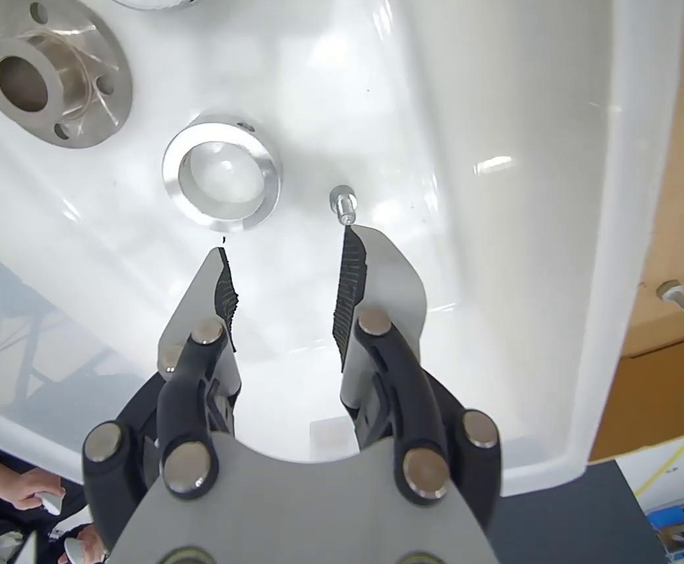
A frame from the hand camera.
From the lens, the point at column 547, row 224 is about 6.6 in away.
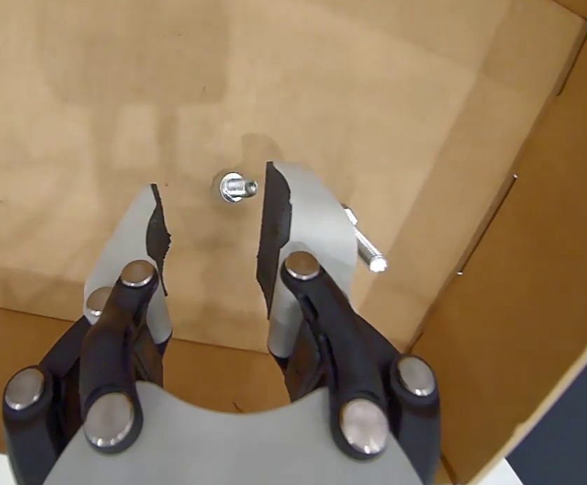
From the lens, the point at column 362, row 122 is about 5.5 in away.
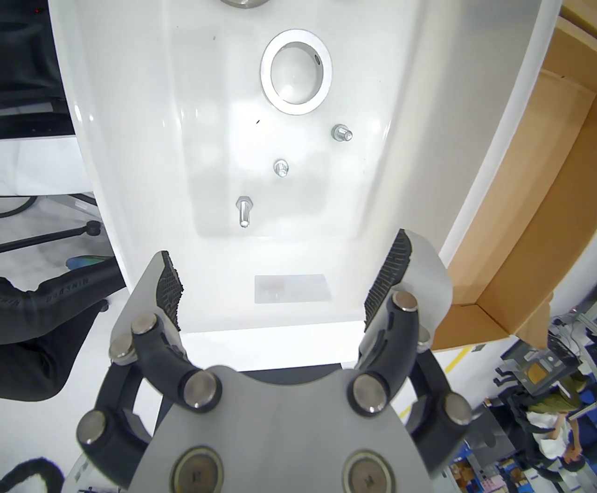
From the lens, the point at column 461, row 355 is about 80.3 in away.
